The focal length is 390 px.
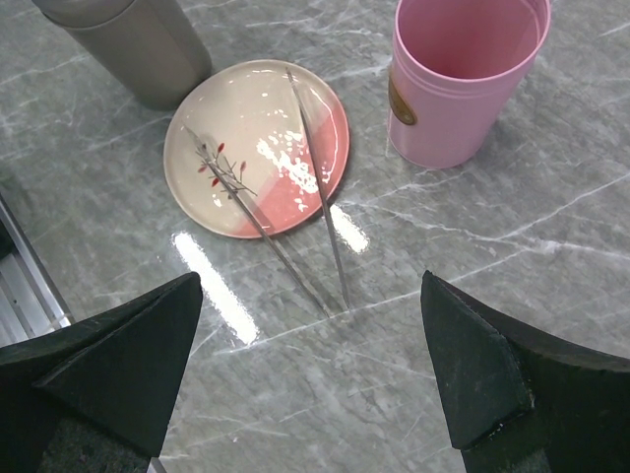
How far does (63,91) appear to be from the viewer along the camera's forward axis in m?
0.49

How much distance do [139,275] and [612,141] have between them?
0.52 m

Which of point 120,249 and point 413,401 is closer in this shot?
point 413,401

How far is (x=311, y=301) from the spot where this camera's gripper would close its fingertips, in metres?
0.25

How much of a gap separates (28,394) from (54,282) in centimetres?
45.2

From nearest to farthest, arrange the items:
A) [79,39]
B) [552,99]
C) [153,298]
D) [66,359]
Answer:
[66,359], [153,298], [79,39], [552,99]

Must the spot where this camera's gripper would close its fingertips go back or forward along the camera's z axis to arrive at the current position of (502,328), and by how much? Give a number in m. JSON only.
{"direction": "back", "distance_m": 0.059}

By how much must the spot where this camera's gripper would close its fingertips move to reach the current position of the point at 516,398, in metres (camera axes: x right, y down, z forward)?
(0.043, 0.013, -0.075)

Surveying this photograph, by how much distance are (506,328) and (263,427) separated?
345 mm

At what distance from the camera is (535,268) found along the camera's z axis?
37.6 centimetres

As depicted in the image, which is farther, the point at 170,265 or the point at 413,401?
the point at 170,265

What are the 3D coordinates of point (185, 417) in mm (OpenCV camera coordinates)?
(-138, 184, 386)

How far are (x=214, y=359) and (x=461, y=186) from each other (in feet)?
1.02

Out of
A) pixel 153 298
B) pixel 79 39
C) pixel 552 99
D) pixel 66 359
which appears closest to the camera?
pixel 66 359

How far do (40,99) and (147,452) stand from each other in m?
0.55

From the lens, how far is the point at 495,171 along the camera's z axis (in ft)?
1.32

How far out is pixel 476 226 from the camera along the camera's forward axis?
1.285ft

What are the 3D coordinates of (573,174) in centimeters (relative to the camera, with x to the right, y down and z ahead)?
(25.6, -6.1, 39.1)

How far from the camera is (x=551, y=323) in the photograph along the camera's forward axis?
364mm

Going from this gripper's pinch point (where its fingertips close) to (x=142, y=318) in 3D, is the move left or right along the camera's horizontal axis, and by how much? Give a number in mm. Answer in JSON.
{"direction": "left", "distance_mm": 43}

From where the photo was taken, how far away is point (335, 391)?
0.37 m

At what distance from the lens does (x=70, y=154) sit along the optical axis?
470 millimetres

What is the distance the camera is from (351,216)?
0.41 m

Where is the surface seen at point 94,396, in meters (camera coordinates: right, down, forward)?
(-0.048, 0.035, 0.082)

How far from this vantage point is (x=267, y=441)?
37.2 cm

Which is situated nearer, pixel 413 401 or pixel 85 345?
pixel 85 345

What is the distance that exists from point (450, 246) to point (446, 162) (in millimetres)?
86
